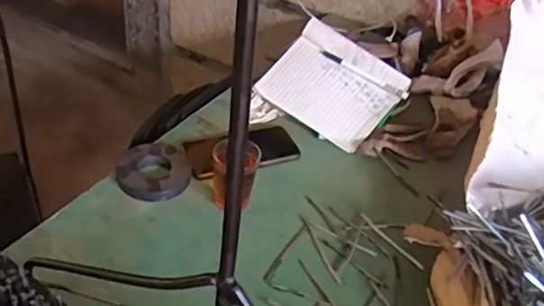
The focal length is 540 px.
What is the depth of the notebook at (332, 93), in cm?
87.7
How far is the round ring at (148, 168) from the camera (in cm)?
72.1
